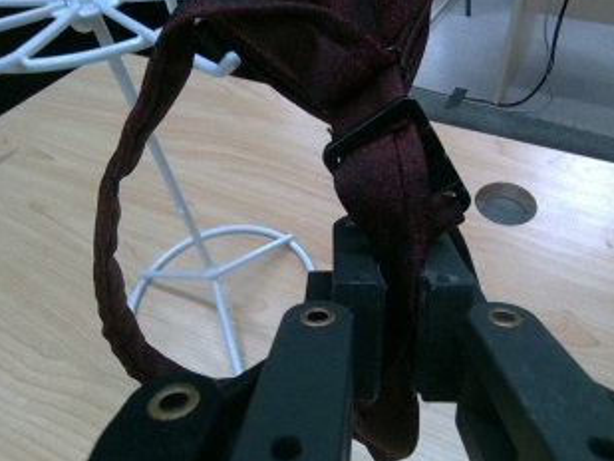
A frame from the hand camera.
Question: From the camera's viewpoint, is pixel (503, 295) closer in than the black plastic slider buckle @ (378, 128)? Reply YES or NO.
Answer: NO

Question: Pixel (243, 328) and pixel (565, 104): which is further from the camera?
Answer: Probably pixel (565, 104).

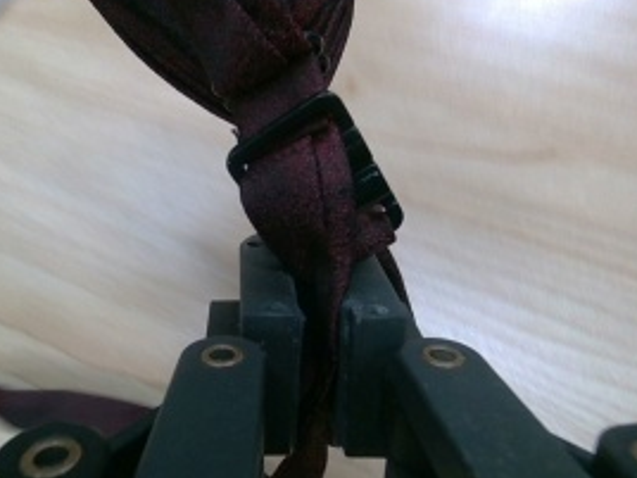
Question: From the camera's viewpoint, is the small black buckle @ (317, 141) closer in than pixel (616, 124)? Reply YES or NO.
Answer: YES

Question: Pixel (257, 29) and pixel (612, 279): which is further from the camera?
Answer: Probably pixel (612, 279).

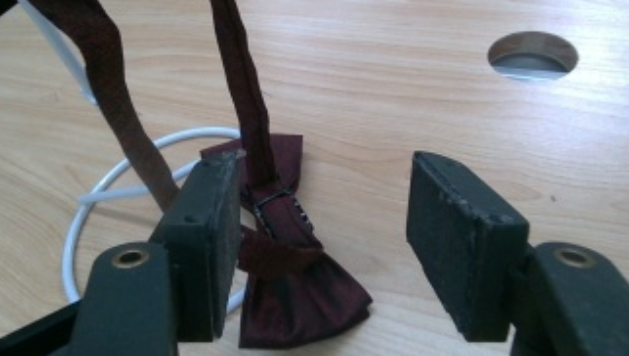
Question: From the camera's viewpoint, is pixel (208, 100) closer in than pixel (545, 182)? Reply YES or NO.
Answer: NO

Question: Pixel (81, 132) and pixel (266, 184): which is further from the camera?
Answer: Probably pixel (81, 132).

